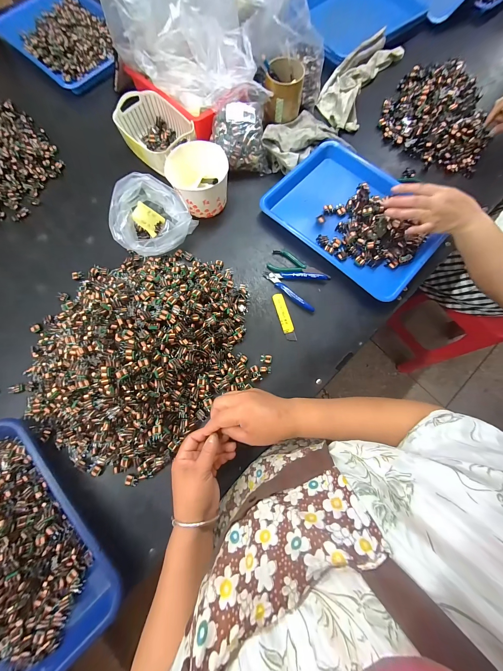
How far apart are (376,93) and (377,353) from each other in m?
0.899

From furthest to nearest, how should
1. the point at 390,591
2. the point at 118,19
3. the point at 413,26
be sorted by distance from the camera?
the point at 413,26 > the point at 118,19 > the point at 390,591

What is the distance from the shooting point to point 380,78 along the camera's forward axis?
590 millimetres

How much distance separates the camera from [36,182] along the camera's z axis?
1.676 feet

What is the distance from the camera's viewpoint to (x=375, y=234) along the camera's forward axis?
1.495ft

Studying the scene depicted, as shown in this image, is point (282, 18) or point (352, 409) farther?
point (282, 18)

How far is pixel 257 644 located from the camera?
0.173 meters

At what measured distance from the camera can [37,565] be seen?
0.323 meters

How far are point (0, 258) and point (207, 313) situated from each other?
18.27 inches

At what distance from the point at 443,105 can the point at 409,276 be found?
0.422m

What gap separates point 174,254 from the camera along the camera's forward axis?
18.75 inches

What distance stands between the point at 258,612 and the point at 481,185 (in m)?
0.799

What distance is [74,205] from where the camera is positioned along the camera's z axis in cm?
52.0

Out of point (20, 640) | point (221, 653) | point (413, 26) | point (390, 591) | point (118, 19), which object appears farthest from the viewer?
point (413, 26)

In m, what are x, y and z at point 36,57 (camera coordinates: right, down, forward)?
(-0.525, -0.680, 0.570)

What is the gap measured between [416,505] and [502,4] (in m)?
1.264

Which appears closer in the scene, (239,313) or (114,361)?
(114,361)

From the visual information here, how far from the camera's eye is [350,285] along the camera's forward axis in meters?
0.452

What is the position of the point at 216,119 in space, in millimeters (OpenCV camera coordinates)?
(-72, -445, 481)

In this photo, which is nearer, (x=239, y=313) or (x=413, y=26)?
(x=239, y=313)

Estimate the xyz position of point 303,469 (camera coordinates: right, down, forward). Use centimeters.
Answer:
(6.2, 16.1, 28.0)

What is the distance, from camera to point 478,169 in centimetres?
50.5

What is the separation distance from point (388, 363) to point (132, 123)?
3.989 ft
